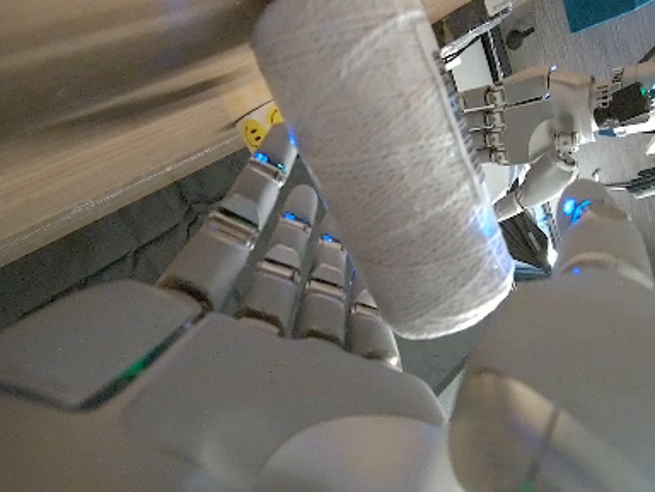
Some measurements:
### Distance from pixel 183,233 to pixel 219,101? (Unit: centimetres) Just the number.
59.6

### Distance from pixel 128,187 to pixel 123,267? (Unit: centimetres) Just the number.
36.4

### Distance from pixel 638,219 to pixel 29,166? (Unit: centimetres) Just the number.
220.9

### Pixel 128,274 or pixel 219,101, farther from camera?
pixel 128,274

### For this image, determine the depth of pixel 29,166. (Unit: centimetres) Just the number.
16.7

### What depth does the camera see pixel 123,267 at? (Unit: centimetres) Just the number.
72.9

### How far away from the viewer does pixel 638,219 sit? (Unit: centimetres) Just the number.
163.2

